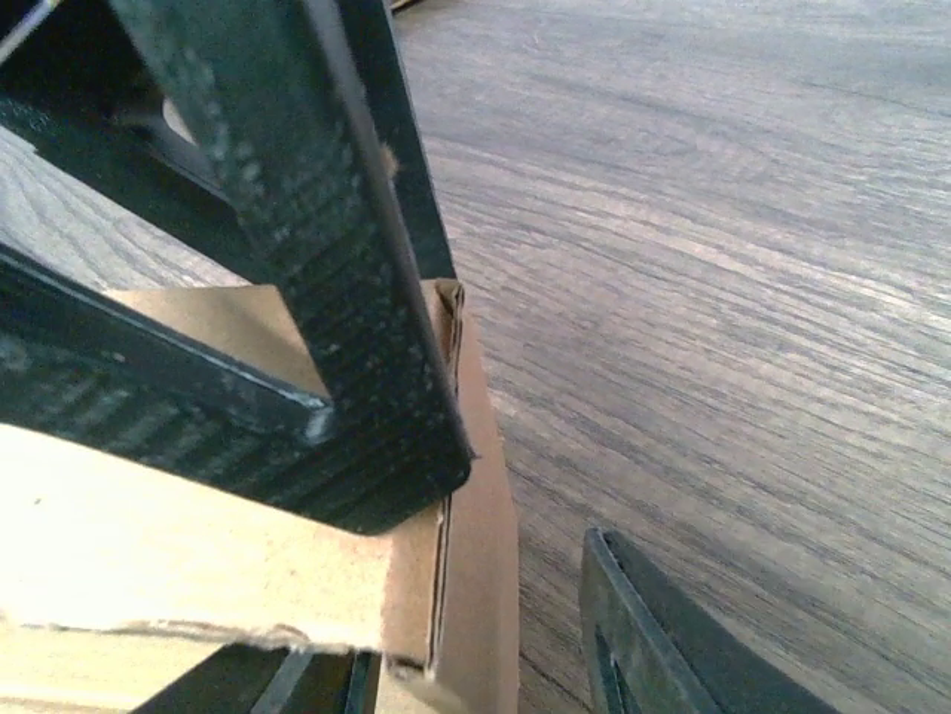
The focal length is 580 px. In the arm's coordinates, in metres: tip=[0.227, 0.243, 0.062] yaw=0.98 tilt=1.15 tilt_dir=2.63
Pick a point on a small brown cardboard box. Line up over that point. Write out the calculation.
Small brown cardboard box: pixel (140, 568)
Where the gripper would land: (482, 566)
Gap right in the picture ≈ -0.033 m
Gap up in the picture ≈ -0.011 m
Picture right, in the arm's axes = (cos(yaw), sin(yaw)) = (cos(0.98), sin(0.98)) = (0.557, 0.830)
Picture up, in the arm's axes = (-sin(yaw), cos(yaw)) = (-0.830, 0.557)
Move = gap right × picture right + gap up × picture up = -0.033 × (0.557, 0.830) + (-0.011) × (-0.830, 0.557) = (-0.009, -0.034) m
Goal = tip + move = (0.227, 0.243) + (-0.009, -0.034) = (0.218, 0.209) m
Length of the move = √((-0.009)² + (-0.034)²) = 0.035 m
Lined up before the move (within 0.02 m)? 0.035 ≥ 0.02, so no
